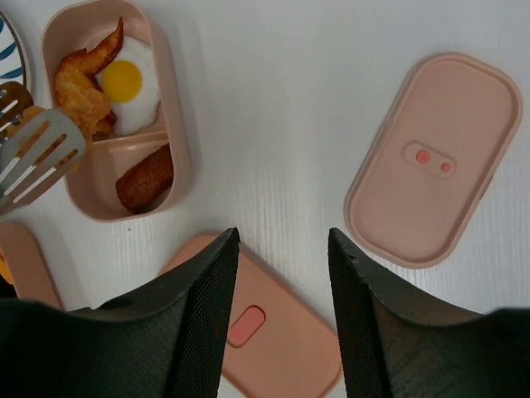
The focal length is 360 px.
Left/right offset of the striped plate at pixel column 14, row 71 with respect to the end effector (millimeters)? left by 264
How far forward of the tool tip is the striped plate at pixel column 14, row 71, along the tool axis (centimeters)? 22.4
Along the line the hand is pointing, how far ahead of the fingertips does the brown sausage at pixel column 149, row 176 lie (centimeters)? 12.7
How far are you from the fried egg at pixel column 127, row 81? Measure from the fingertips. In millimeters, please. 256
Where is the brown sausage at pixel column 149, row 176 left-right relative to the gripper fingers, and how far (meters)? left by 0.120
